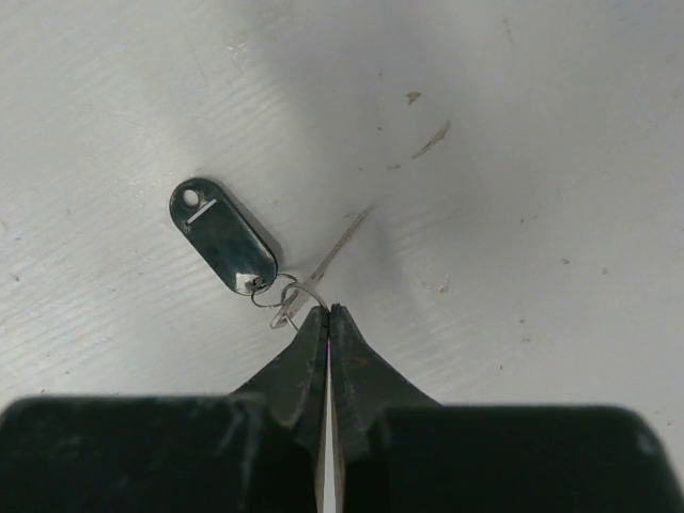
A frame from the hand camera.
distance from camera to the point at (258, 64)? Reply in plain English.
In camera coordinates, the point at (258, 64) has a depth of 15.1 cm.
depth of the black-tagged key at (289, 312)
Reply in plain English.
From the lens, the black-tagged key at (289, 312) is about 18.1 cm away.
What's the camera depth reading for the point at (313, 86)? Reply in plain English.
The point at (313, 86) appears at a camera distance of 15.4 cm.
Tell me how far into the scene the point at (203, 331) sits, measured from the camera. Reply in plain English.
The range from the camera to the point at (203, 331) is 18.2 cm.
Tell me: the point at (462, 39) or the point at (462, 385), which is nearer the camera? Reply in plain English.
Comparing the point at (462, 39) with the point at (462, 385), the nearer to the camera is the point at (462, 39).
What distance is the point at (473, 158) from the camera at? Reply in plain English.
The camera is separated from the point at (473, 158) by 16.4 cm.
